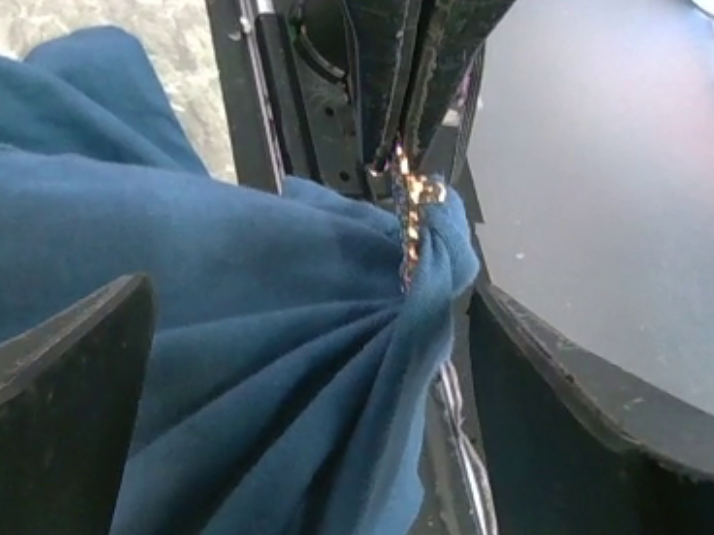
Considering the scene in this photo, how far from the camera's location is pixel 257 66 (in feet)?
1.384

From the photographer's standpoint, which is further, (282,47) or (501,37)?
(501,37)

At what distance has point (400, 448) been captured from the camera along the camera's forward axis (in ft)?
0.456

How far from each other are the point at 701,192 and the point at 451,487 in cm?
35.2

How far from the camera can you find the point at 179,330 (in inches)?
6.27

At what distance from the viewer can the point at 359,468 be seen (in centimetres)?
13.8

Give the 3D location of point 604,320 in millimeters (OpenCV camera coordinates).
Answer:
(157, 33, 490)

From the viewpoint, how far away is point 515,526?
0.117 m

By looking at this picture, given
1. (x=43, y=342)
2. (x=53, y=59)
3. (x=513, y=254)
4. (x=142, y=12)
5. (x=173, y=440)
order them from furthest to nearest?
(x=513, y=254) > (x=142, y=12) > (x=53, y=59) > (x=173, y=440) > (x=43, y=342)

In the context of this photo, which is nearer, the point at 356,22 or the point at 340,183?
the point at 356,22

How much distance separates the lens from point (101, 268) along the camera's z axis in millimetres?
166

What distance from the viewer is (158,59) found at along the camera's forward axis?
1.267ft

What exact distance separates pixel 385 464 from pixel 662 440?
0.222ft

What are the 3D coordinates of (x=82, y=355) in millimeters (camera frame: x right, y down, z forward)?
(-40, 13, 111)

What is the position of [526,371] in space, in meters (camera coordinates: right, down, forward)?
(0.024, 0.014, 0.109)

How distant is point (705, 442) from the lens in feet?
0.253

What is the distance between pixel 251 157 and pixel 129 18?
0.317 ft

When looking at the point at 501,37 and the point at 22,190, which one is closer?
the point at 22,190

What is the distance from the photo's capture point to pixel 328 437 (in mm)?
140

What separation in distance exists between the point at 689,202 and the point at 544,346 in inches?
21.07

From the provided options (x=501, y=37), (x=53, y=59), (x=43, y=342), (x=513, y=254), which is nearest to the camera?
(x=43, y=342)

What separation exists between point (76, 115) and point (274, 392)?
0.731 ft

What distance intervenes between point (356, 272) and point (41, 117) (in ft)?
0.706
